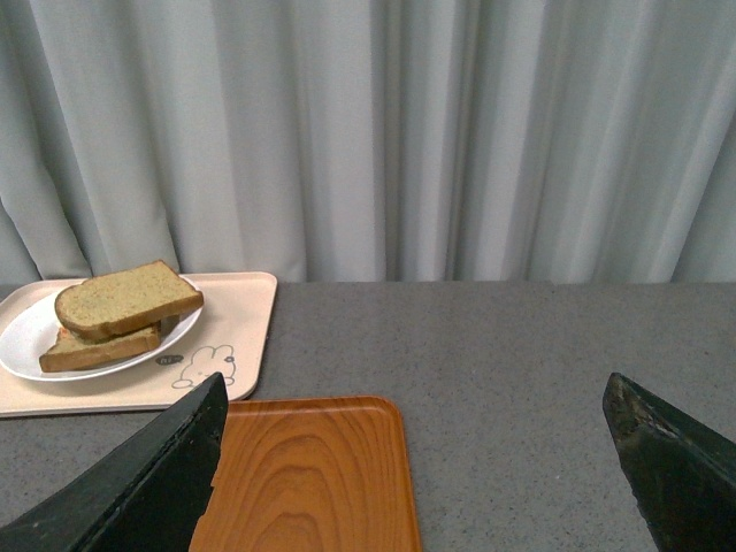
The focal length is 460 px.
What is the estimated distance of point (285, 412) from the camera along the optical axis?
47.0 cm

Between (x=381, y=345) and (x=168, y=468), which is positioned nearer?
(x=168, y=468)

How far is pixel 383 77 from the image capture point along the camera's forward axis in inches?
22.61

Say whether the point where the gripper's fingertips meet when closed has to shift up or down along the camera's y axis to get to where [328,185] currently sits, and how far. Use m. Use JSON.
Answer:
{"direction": "up", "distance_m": 0.157}

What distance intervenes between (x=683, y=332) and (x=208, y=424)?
66.9 cm

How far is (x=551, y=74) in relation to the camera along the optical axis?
0.588m

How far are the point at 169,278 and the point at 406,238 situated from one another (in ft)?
1.117

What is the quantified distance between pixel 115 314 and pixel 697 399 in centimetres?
64.2

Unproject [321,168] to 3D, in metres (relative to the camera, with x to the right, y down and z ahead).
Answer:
(-0.065, -0.156, 0.631)

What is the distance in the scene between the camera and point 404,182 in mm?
663

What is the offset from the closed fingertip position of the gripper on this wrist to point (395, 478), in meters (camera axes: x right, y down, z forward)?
(0.015, 0.150, 0.299)

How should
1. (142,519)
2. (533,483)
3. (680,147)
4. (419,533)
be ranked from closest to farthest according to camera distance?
(142,519) < (419,533) < (533,483) < (680,147)

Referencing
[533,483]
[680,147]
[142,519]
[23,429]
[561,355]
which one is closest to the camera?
[142,519]

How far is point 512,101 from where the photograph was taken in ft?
1.948

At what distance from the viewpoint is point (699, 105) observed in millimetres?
592

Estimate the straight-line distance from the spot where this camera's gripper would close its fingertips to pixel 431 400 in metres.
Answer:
0.405

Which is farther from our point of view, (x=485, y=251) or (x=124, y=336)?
(x=485, y=251)

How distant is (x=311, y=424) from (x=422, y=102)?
0.423 metres

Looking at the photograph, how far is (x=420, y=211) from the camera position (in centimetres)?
67.1

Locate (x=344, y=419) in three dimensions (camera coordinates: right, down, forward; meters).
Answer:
(-0.024, 0.139, 0.461)

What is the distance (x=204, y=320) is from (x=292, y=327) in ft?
0.399

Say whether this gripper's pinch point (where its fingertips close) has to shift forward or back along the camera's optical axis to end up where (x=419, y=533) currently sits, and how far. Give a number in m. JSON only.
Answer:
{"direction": "forward", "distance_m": 0.257}

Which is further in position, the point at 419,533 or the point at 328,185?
the point at 328,185

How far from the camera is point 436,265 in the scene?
0.705m

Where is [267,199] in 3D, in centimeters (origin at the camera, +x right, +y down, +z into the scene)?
(-14.2, -11.5, 64.1)

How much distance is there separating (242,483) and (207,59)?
468 mm

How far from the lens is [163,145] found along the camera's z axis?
2.007ft
